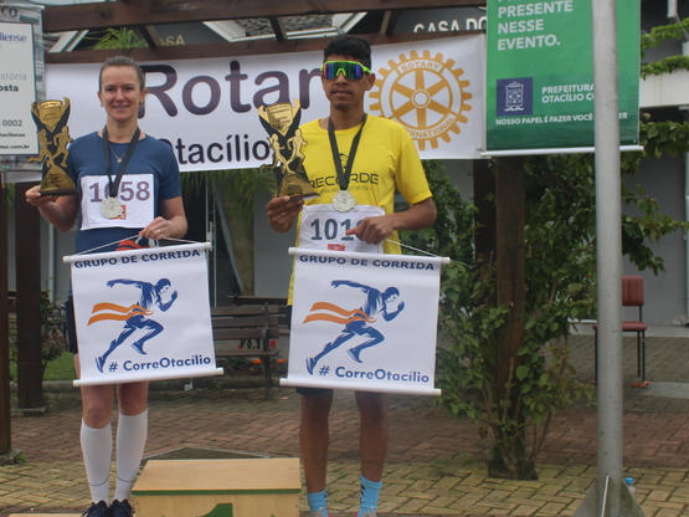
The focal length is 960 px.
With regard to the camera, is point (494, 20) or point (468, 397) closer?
point (494, 20)

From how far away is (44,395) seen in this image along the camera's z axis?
8.67 meters

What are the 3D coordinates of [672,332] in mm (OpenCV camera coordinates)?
(4664, 1053, 14383)

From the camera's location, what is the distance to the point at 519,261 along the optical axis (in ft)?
19.4

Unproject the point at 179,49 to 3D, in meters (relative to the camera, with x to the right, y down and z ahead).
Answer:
(-1.16, -1.48, 6.65)

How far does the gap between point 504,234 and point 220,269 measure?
10.7 meters

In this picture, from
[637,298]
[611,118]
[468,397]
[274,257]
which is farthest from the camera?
[274,257]

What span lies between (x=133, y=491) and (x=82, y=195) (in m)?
1.26

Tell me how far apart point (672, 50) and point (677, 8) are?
2.56 ft

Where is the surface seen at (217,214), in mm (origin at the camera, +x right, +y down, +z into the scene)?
(-2074, -721, 15557)

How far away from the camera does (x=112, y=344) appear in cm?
381

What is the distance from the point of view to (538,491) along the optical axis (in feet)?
19.2

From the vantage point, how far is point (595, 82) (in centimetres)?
471

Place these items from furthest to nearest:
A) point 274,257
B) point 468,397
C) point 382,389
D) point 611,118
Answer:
1. point 274,257
2. point 468,397
3. point 611,118
4. point 382,389

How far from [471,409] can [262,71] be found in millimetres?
2656

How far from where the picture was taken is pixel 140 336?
382 cm

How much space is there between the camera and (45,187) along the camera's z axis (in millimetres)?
3892

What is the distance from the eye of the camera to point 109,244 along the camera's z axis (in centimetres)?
397

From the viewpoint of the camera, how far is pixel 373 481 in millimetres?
3901

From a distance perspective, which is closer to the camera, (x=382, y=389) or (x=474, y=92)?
(x=382, y=389)

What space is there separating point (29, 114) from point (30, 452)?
2482 mm

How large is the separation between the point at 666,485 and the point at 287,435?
2748mm

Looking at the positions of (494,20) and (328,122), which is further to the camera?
(494,20)
